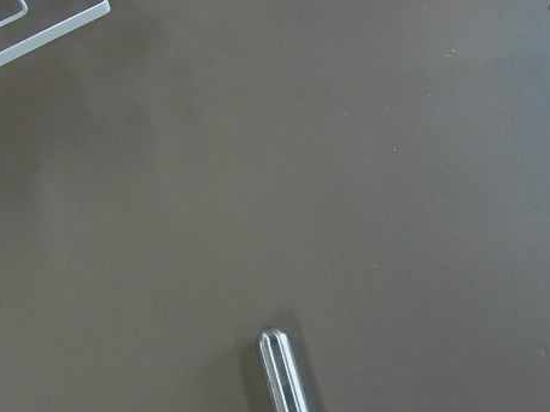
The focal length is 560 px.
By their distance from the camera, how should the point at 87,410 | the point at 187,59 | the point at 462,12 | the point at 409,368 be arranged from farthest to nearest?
the point at 462,12
the point at 187,59
the point at 409,368
the point at 87,410

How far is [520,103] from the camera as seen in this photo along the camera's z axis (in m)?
0.467

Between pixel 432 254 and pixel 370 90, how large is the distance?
0.463 ft

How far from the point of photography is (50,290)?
393 millimetres

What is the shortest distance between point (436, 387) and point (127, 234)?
248mm

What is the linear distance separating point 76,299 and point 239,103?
0.189m

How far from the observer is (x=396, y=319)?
412 mm

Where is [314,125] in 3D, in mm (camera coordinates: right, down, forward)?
(31, -64, 443)

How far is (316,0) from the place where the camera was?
0.471 meters

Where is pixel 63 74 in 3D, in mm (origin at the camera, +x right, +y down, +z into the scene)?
(-162, -102, 433)

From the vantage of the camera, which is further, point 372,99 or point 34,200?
point 372,99

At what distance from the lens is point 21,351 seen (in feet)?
1.253

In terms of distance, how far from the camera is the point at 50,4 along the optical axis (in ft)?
1.457

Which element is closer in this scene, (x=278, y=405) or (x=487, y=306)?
(x=278, y=405)

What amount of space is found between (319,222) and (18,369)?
23.0 cm

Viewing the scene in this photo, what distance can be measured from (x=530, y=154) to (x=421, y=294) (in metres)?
0.152

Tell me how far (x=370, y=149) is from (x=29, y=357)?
0.288m

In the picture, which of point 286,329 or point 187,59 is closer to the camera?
point 286,329

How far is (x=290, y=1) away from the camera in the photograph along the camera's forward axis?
0.468 m

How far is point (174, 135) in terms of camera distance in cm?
42.9

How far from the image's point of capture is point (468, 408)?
402mm

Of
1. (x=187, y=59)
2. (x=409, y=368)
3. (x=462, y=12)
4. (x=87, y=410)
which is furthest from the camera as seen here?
(x=462, y=12)

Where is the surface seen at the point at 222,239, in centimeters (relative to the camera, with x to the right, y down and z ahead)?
(-3.8, 2.4, 41.4)
